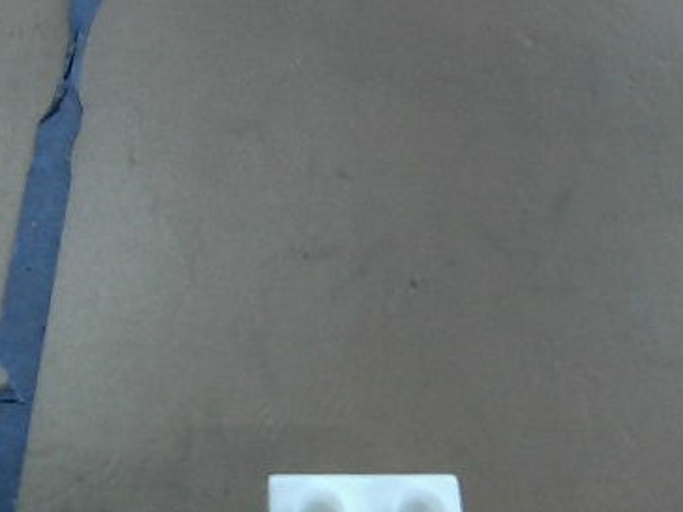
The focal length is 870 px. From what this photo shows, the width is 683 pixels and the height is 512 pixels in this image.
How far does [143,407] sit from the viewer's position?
167 millimetres

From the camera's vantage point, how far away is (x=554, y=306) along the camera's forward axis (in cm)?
18.9

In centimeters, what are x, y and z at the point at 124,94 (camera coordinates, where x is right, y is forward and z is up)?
(-5.2, 20.7, 3.9)

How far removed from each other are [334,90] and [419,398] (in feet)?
0.26

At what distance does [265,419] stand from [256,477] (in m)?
0.01

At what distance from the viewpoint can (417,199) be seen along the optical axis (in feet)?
0.66

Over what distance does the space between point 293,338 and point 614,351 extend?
0.07m

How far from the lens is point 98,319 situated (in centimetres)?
17.6

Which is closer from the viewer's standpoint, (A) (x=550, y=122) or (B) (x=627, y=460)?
(B) (x=627, y=460)

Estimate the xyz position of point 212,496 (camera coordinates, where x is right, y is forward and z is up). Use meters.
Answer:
(-0.024, 0.160, -0.045)

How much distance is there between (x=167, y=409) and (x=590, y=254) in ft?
0.32

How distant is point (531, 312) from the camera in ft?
0.62

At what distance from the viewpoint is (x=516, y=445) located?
6.77 inches

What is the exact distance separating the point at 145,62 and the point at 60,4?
30mm

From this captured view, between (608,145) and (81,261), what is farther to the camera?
(608,145)

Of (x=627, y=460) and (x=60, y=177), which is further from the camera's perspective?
(x=60, y=177)

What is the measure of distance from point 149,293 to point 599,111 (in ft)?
0.38

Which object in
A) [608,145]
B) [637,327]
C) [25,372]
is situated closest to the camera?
[25,372]

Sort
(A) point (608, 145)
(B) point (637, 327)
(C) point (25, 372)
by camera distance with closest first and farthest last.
(C) point (25, 372), (B) point (637, 327), (A) point (608, 145)

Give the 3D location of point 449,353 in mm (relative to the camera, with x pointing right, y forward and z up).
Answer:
(22, 181, -20)

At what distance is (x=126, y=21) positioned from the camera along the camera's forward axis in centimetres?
21.9

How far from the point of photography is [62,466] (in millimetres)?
159

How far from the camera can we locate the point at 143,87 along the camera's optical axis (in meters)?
0.21
